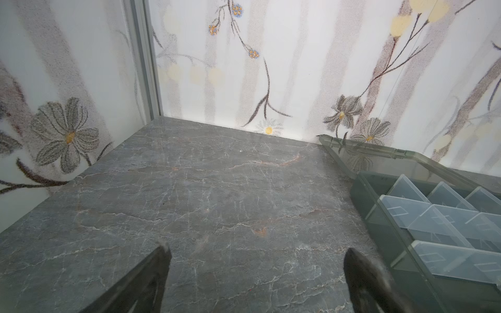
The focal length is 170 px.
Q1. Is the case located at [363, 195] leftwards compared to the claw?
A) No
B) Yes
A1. A)

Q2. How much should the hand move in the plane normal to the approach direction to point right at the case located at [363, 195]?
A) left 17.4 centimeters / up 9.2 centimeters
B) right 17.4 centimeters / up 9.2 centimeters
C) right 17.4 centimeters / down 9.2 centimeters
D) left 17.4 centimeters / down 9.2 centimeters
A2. C)

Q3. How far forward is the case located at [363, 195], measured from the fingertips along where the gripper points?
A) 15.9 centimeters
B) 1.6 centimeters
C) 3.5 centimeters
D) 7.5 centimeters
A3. A)

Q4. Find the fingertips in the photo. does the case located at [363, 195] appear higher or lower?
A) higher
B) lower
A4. A)

